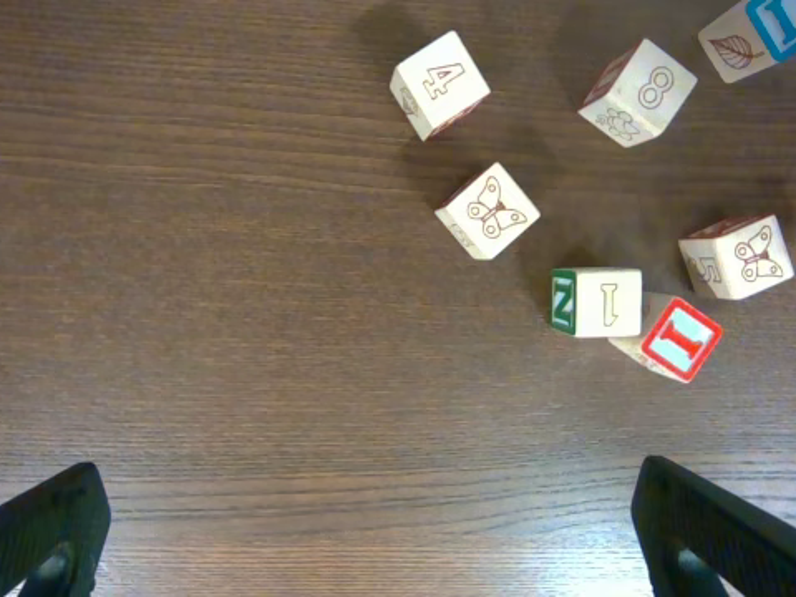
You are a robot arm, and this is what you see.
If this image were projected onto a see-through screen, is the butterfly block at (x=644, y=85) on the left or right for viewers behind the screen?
left
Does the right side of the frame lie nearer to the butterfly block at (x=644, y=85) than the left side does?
yes
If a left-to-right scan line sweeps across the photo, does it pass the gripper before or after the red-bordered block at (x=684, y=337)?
before
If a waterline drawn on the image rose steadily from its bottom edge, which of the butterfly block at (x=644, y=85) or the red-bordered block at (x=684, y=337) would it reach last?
the butterfly block
